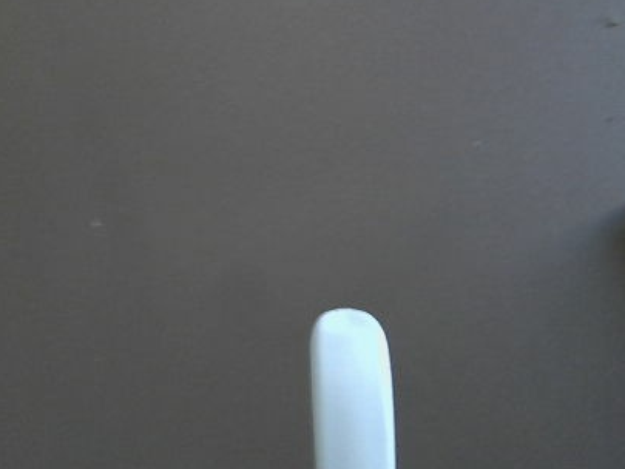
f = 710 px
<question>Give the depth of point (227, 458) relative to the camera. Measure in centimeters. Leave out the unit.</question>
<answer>23.6</answer>
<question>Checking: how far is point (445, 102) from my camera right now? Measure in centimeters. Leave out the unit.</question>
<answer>26.2</answer>
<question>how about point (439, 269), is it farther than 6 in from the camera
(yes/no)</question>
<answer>Yes.</answer>
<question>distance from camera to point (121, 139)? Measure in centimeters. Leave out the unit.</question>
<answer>26.0</answer>
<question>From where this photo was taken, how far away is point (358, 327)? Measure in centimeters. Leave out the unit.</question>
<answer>13.6</answer>
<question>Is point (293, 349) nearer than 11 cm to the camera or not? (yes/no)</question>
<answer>No.</answer>
